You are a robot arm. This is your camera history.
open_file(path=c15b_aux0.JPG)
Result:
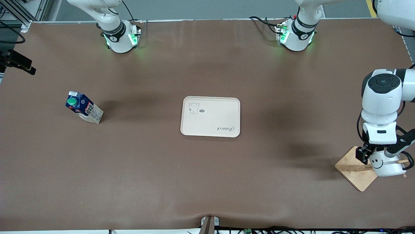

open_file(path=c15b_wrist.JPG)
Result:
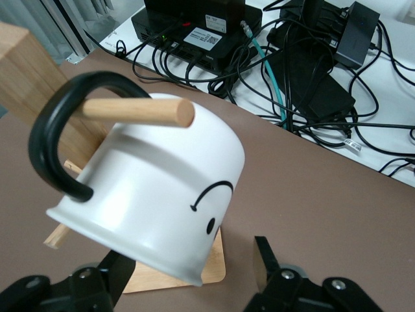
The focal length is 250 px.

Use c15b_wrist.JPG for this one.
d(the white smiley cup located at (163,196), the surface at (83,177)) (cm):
4
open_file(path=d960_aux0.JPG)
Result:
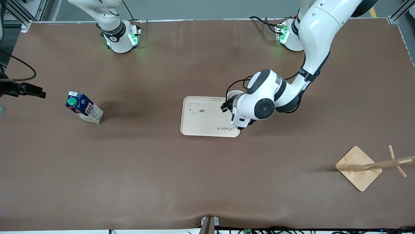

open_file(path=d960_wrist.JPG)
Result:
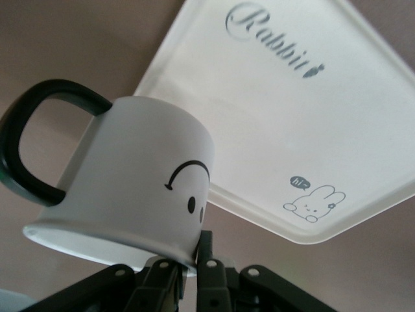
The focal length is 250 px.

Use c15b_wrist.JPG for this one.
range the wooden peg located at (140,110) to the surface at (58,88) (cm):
6
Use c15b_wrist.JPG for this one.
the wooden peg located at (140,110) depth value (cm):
9
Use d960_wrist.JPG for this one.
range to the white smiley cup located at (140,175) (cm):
12
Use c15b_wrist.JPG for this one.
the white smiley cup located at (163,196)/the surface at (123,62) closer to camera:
white smiley cup located at (163,196)
